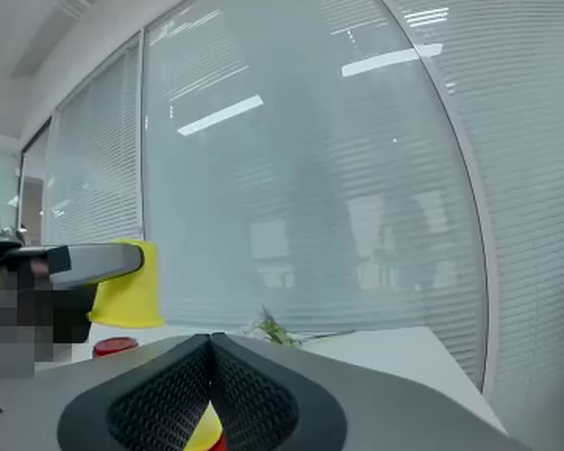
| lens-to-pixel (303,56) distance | 70.2 cm |
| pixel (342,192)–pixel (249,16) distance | 81.3 cm |
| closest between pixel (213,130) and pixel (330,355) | Pixel (330,355) |
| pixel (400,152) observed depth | 61.9 cm |
